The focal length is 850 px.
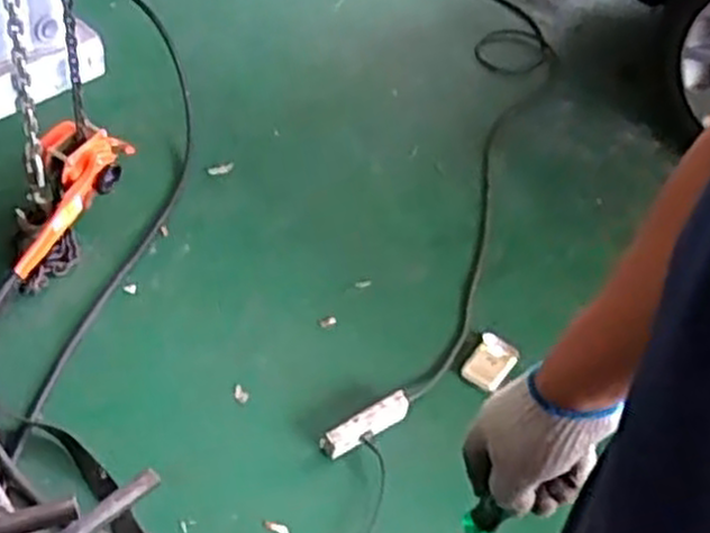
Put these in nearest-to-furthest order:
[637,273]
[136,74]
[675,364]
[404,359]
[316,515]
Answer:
[675,364] < [637,273] < [316,515] < [404,359] < [136,74]

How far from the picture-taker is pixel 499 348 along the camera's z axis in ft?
5.706

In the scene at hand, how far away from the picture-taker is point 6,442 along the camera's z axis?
1432 mm

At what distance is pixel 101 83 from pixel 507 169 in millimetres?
988

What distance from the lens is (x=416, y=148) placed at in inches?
83.08

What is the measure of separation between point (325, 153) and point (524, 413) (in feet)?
4.640

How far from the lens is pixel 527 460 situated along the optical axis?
69.2cm

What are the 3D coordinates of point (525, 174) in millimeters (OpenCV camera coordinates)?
(385, -222, 2129)

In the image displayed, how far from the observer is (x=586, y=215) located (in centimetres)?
209.9

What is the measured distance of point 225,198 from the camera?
1.918 meters

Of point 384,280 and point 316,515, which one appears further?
point 384,280

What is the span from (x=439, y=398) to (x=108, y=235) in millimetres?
762

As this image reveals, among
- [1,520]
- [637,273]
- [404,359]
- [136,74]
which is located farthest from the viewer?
[136,74]

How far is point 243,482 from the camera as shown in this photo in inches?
57.87

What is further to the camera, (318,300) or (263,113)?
(263,113)

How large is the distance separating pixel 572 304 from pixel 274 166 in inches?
27.61

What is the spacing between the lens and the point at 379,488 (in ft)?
4.959

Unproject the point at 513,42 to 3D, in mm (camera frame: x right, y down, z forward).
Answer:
(430, -635, 2495)

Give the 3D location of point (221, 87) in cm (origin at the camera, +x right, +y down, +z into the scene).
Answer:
(-35.1, -47.2, 218.8)

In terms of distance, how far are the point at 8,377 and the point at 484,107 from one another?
1.353 metres

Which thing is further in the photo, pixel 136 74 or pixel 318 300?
pixel 136 74

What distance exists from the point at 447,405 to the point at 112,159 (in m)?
0.846

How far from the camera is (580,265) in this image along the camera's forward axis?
197.3 cm
